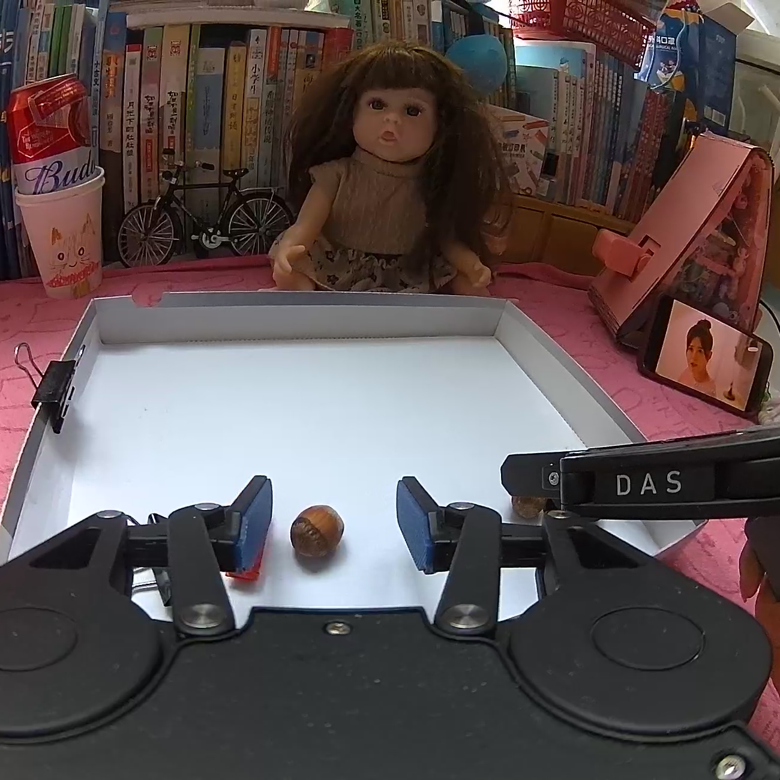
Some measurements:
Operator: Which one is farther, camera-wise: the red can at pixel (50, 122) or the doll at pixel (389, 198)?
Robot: the doll
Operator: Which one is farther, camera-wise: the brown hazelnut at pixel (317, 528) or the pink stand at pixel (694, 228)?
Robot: the pink stand
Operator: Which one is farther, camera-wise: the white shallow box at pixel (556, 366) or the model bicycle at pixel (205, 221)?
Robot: the model bicycle
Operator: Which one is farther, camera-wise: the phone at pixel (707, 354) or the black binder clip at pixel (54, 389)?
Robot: the phone
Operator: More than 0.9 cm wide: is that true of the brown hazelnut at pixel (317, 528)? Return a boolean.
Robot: true
